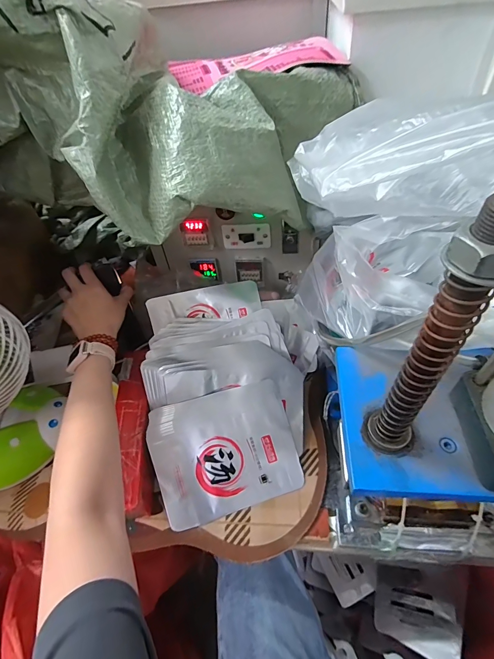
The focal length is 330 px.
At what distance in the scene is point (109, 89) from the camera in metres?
0.28

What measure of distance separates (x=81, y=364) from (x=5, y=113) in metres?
0.26

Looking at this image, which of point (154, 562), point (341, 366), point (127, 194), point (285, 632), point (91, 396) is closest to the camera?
point (341, 366)

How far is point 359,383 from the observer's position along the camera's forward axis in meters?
0.28

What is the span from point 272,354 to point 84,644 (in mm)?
351

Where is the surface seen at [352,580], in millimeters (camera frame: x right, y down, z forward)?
(199, 475, 629)

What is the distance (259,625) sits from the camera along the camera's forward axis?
0.42 m

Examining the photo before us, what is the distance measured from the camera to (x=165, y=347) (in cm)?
49.6

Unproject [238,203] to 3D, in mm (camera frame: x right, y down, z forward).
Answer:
(-8, -122, 323)

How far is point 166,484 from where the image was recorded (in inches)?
16.48

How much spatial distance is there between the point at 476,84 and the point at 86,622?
65.3 centimetres

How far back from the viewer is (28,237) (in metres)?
0.69

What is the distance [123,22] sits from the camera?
1.022 ft

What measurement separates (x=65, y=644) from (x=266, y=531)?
0.830 ft

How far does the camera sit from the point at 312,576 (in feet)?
2.14

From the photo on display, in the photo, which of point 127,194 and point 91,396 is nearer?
point 127,194

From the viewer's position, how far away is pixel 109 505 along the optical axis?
0.30m

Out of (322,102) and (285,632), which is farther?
(285,632)

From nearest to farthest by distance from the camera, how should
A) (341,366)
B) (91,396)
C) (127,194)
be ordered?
(341,366) < (127,194) < (91,396)

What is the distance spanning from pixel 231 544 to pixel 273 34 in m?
0.83

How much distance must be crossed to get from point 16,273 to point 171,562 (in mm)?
607

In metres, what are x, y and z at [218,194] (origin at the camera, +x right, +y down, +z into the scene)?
(-0.026, -0.123, 0.302)

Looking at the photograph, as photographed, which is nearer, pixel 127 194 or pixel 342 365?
pixel 342 365
